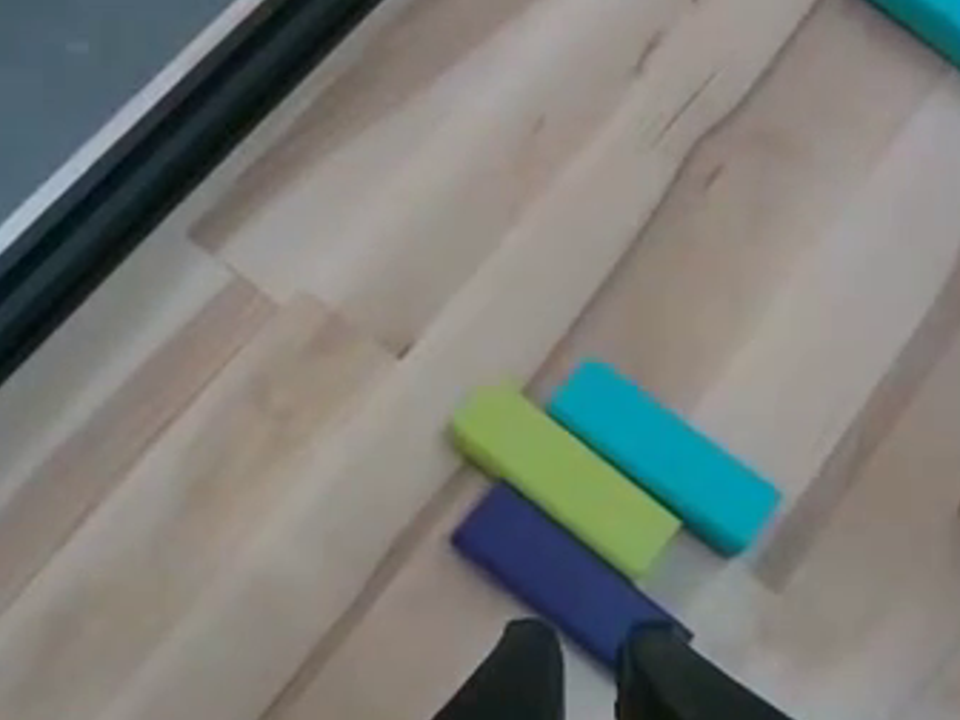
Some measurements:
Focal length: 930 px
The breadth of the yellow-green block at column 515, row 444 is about 24 millimeters.
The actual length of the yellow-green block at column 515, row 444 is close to 76 millimeters.
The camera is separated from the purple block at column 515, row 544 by 281 millimeters.
